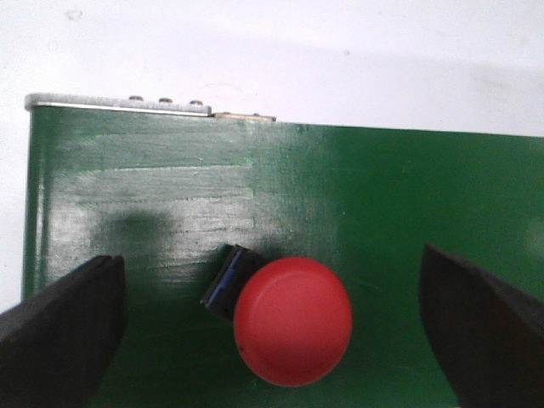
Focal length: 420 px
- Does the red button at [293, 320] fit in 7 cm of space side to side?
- Yes.
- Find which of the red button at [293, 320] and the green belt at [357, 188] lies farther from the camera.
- The green belt.
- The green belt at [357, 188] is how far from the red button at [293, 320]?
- 9.8 cm.
